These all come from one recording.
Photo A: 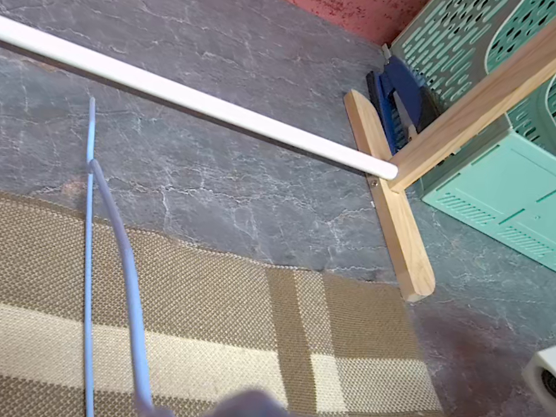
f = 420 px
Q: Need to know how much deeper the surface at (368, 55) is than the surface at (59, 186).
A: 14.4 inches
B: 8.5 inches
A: A
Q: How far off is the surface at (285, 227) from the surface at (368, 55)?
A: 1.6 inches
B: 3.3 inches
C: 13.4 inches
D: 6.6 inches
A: C
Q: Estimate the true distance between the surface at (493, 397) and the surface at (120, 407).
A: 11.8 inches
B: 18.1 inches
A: A
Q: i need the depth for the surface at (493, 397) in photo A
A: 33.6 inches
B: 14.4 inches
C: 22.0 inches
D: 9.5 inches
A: B
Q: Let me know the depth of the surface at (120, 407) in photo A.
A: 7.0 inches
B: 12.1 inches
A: A
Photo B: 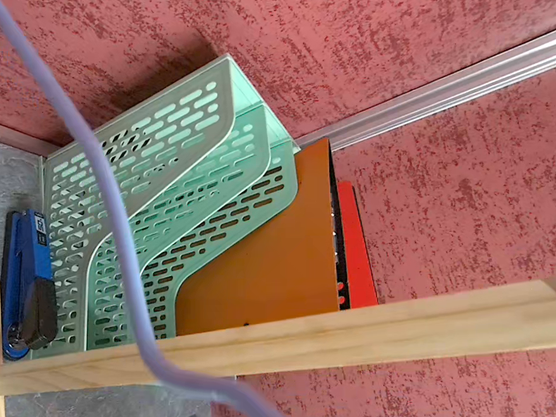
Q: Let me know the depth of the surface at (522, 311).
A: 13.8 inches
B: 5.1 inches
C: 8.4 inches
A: C
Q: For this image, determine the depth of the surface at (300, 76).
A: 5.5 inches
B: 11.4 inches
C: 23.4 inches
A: C
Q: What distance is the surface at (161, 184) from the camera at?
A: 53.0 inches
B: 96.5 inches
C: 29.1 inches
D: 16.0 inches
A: D
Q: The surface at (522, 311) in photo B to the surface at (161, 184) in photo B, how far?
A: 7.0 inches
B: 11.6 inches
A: B
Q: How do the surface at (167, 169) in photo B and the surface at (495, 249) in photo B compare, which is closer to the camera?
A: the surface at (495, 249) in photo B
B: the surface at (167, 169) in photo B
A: B
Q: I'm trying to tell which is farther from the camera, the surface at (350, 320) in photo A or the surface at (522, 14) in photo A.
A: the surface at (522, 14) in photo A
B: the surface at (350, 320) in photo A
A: A
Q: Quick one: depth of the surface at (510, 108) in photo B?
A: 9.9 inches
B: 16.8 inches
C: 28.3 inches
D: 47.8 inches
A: C
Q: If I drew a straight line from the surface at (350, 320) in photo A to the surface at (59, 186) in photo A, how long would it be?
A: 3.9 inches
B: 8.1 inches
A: B
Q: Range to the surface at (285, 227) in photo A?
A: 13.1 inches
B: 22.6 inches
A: A
